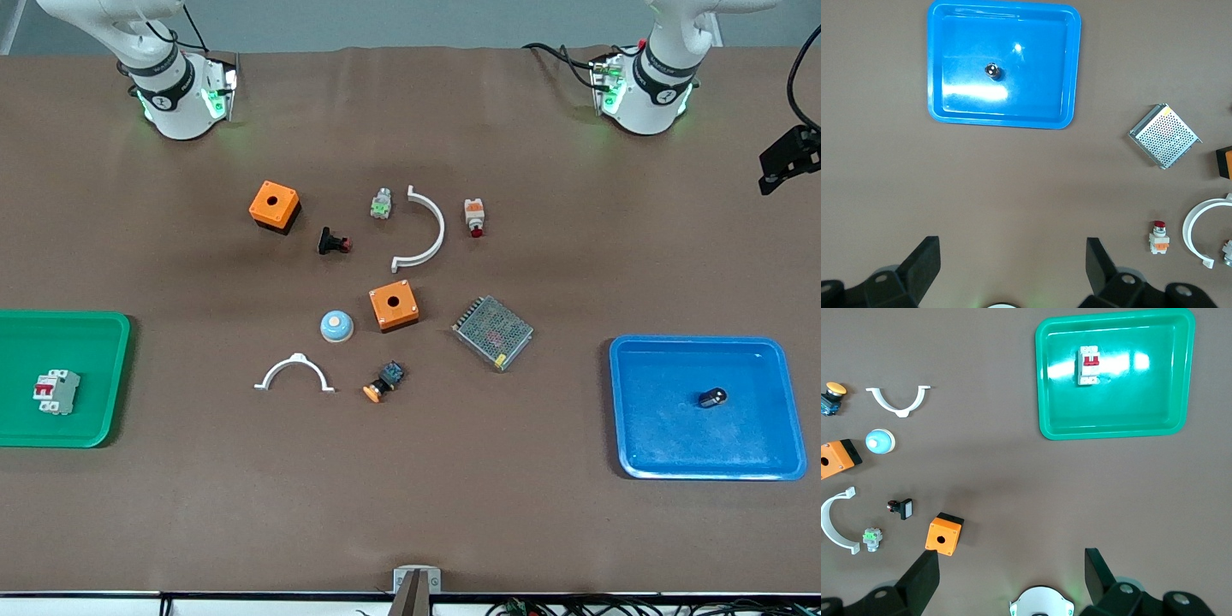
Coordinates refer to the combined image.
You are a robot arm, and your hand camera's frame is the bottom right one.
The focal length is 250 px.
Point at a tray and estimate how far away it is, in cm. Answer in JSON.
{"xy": [1052, 385], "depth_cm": 58.3}
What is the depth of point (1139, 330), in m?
0.545
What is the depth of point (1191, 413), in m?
0.581
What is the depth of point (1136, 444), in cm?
60.6
